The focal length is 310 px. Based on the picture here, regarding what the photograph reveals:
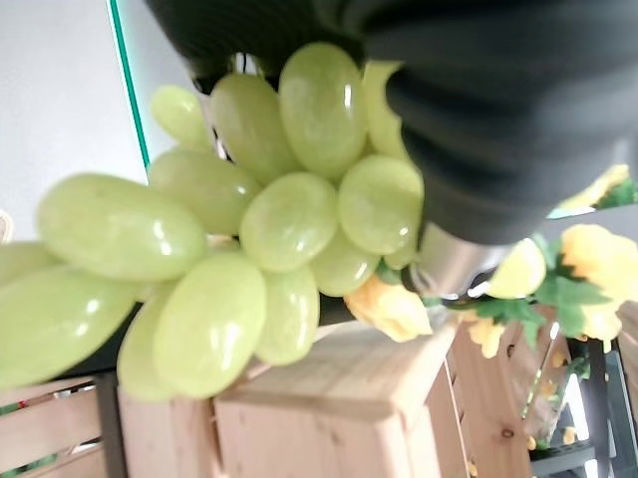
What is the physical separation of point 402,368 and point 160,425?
0.315 feet

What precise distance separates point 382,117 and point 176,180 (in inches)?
2.40

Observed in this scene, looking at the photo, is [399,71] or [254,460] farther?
[254,460]

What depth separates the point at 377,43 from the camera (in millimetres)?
52

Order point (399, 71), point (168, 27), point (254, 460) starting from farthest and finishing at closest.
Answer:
point (254, 460) > point (168, 27) > point (399, 71)

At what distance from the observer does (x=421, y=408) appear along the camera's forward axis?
3.87 inches

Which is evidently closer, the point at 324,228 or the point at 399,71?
the point at 399,71

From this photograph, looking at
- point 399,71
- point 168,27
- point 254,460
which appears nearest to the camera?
point 399,71

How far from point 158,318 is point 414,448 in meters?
0.079

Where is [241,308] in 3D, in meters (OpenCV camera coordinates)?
(-0.021, 0.013, 0.076)

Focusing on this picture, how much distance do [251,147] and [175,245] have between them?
37 mm

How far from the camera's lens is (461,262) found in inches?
2.90

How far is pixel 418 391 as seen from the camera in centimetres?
9.9

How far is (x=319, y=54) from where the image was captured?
7.9cm

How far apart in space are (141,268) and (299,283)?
4.0cm

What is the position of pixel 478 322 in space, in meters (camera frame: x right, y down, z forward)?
(0.073, 0.031, 0.149)

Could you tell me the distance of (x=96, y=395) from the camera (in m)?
0.141

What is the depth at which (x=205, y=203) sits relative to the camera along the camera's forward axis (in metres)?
0.091

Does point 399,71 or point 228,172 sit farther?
point 228,172

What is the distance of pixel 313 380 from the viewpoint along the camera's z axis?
0.353ft

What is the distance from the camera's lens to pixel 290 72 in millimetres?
81

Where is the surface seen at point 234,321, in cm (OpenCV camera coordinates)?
(-2.2, 1.5, 7.4)

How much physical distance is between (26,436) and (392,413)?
6.60 inches
